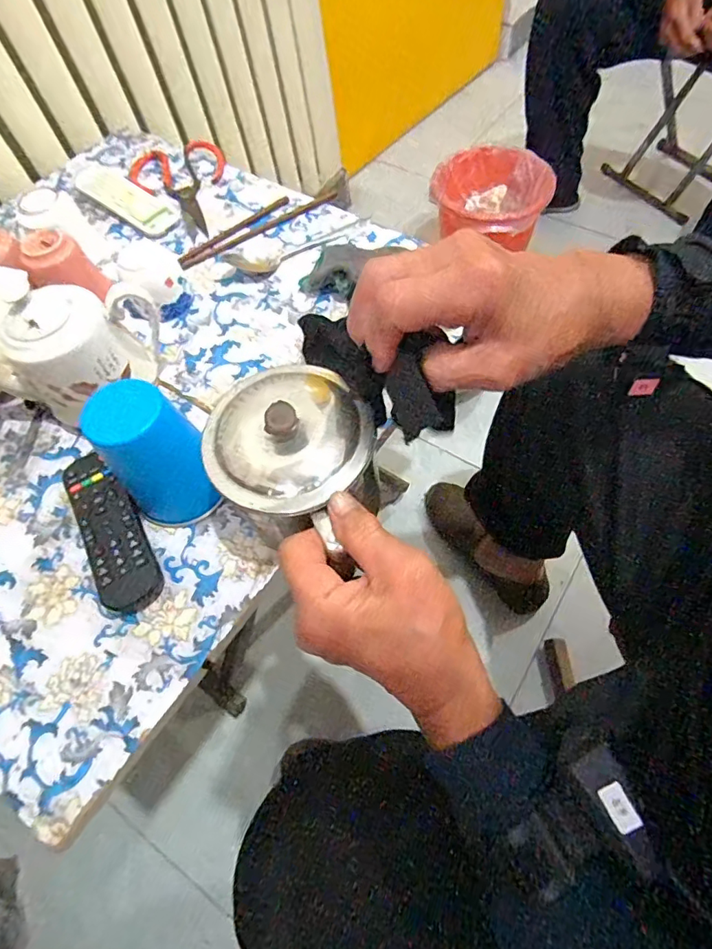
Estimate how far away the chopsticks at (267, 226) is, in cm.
58.9
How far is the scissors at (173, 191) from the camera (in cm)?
62.6
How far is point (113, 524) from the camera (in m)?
0.395
